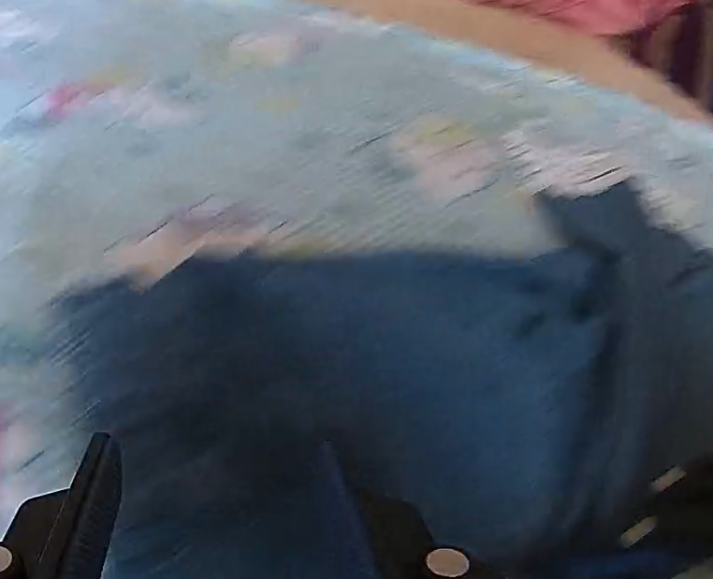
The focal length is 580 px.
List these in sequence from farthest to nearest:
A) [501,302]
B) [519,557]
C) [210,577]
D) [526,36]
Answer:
[526,36], [501,302], [519,557], [210,577]

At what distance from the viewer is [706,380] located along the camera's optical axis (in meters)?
0.292

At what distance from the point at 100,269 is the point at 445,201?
0.715ft

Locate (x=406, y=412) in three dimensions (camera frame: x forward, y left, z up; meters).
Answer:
(0.221, -0.021, -0.047)

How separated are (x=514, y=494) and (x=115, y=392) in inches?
6.23

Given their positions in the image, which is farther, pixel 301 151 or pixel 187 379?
pixel 301 151

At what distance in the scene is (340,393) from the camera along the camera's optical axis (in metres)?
0.218

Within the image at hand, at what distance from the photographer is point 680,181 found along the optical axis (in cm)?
53.8

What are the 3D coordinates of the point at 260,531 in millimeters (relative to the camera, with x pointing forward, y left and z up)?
(181, 30, -82)

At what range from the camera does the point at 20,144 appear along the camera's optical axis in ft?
0.954

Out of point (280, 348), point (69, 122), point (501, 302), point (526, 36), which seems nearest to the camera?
point (280, 348)

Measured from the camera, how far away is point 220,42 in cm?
45.8

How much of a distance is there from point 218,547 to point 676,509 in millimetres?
182

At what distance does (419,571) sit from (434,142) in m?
0.376

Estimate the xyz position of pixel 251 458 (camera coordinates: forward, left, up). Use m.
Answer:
(0.195, 0.036, -0.060)

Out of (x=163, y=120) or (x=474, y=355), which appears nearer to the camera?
(x=474, y=355)

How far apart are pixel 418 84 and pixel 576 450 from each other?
1.192 feet

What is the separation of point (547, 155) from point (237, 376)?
36.2 cm

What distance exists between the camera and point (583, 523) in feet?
0.672

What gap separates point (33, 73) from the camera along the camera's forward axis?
13.88 inches

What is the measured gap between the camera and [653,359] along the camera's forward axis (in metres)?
0.282

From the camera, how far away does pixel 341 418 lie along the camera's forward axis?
8.32 inches

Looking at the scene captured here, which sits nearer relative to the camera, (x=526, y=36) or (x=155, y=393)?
(x=155, y=393)
